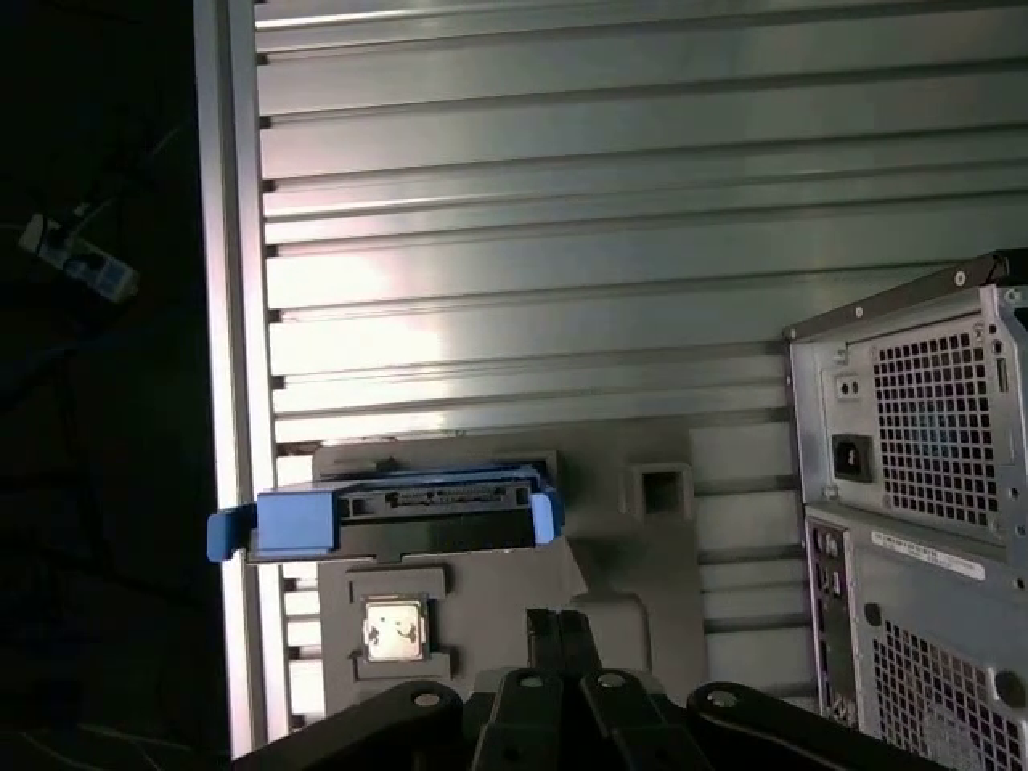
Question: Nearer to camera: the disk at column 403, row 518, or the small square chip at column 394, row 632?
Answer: disk

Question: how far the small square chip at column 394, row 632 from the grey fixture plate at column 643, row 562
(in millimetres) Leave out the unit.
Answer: 144

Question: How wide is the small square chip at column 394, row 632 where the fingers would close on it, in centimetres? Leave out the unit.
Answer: 3.7

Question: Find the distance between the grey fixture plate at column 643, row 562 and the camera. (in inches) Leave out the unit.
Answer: 14.2

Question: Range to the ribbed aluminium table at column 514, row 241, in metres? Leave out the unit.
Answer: 0.376

